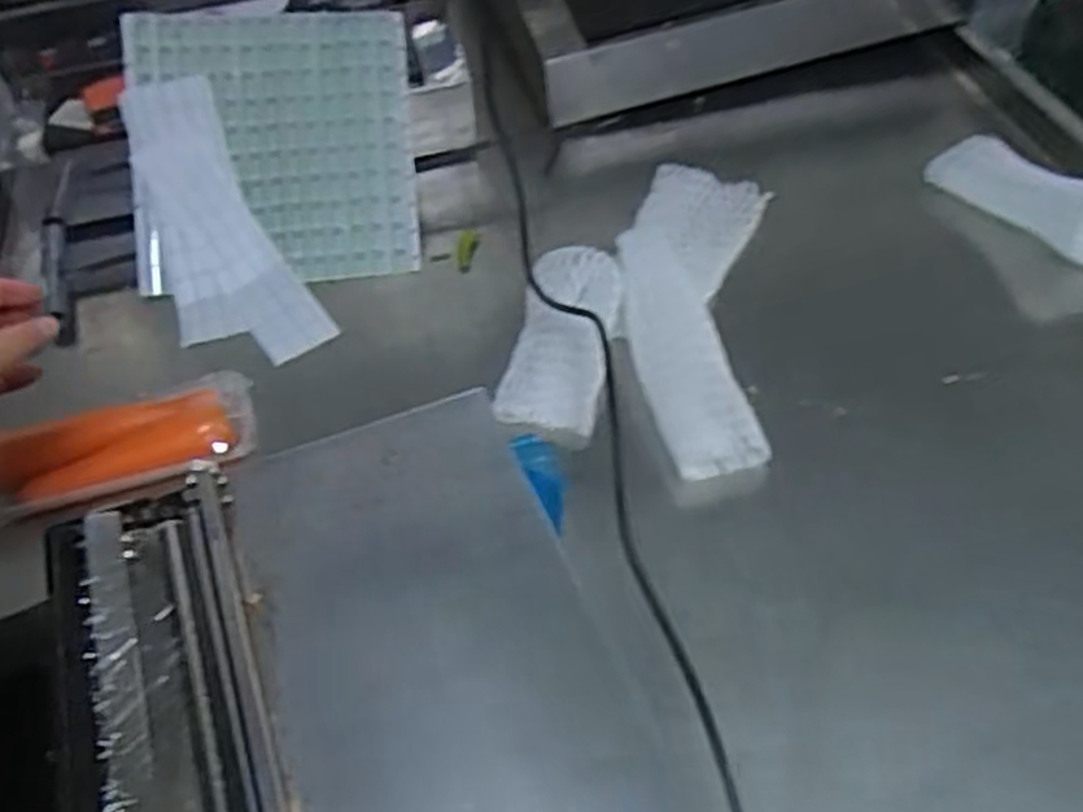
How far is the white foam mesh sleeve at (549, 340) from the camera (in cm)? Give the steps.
Opposite edges: (596, 248), (537, 434)
True size ≈ 17.0 cm
Size in pixels = √((596 − 537)² + (434 − 248)²) = 195 px
Focal length ≈ 950 px
Distance = focal length × true size ÷ size in pixels = 950 × 17.0 ÷ 195 = 82.8 cm
